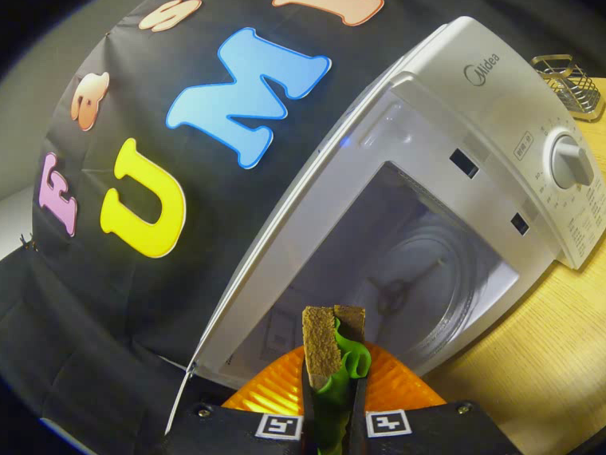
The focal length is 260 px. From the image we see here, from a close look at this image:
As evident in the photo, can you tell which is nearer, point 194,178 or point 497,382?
point 497,382

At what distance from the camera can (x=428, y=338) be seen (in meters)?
0.226

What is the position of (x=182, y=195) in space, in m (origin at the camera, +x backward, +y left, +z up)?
(-0.612, 0.306, 0.096)

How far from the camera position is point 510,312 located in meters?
0.190

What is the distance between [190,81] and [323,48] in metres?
0.330

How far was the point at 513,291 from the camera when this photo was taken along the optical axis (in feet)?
0.576

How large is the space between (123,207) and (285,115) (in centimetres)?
54.5

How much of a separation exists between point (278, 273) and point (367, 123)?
107mm

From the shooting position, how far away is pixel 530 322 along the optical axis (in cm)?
16.2

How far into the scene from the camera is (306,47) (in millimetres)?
459

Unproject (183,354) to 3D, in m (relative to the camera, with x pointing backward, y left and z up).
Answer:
(-0.777, 0.454, -0.516)

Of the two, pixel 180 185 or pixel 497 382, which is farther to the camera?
pixel 180 185

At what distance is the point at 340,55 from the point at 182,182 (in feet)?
1.659

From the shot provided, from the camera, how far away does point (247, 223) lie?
62.4cm

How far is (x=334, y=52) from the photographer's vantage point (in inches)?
18.10

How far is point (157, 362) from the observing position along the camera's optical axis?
0.736 metres

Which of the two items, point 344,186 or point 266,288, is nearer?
point 344,186

